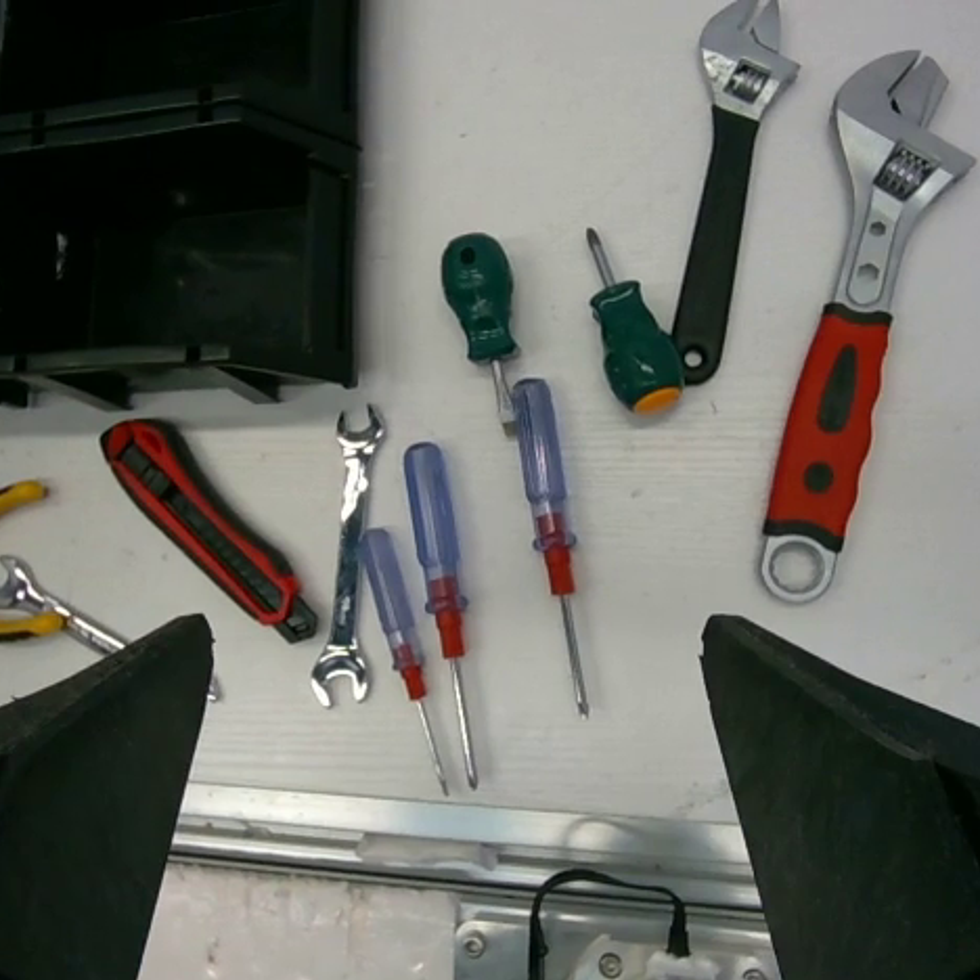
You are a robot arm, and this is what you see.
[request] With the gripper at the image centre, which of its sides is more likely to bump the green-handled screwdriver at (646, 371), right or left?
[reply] right
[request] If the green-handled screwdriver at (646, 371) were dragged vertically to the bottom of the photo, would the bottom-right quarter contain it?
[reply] yes
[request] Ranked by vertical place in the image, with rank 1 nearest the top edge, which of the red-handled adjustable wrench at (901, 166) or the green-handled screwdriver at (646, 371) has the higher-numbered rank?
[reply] the green-handled screwdriver
